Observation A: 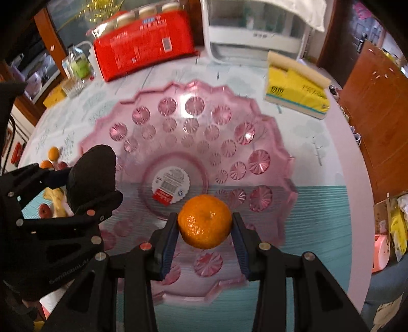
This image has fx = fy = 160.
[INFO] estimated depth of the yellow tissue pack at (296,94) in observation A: 224 mm
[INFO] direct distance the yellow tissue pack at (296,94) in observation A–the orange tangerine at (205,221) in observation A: 277 mm
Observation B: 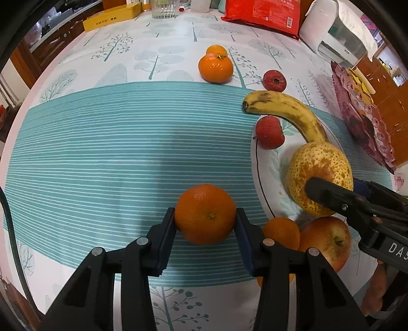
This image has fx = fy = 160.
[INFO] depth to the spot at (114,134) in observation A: 201 mm
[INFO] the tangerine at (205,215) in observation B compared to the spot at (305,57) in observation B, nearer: the tangerine at (205,215) in observation B
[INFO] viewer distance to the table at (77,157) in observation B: 131 mm
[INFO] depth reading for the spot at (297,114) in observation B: 157 mm
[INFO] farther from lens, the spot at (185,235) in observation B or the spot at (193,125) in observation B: the spot at (193,125) in observation B
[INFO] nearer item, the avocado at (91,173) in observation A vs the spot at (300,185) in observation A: the avocado at (91,173) in observation A
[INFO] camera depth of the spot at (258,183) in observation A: 164 mm
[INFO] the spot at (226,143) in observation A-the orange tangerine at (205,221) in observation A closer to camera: the orange tangerine at (205,221) in observation A
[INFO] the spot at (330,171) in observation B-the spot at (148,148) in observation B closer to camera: the spot at (330,171) in observation B
